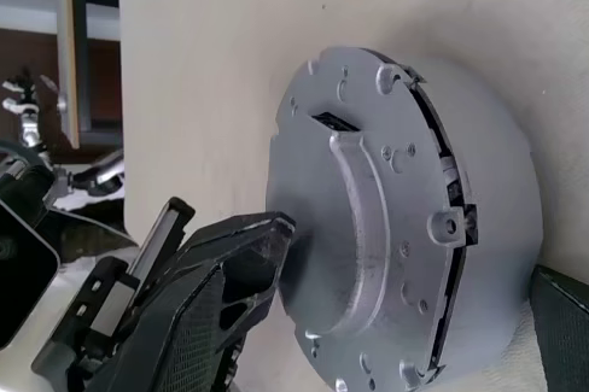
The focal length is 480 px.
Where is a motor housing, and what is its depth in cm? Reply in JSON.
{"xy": [491, 221], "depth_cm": 9.0}
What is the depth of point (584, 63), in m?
0.098
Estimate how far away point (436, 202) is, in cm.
8.8
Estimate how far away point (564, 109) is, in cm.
10.3
